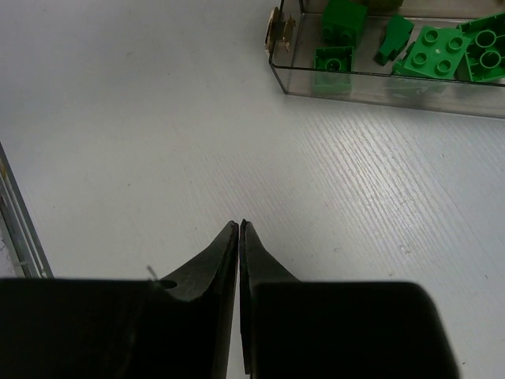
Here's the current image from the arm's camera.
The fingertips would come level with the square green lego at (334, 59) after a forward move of 16.6 centimetres.
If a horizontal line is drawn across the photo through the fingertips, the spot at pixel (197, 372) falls below it.
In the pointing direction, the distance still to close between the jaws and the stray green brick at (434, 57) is 12.3 centimetres.
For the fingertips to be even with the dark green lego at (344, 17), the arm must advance 18.3 centimetres.
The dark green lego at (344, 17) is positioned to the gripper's right.
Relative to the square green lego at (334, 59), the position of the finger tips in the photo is lower.
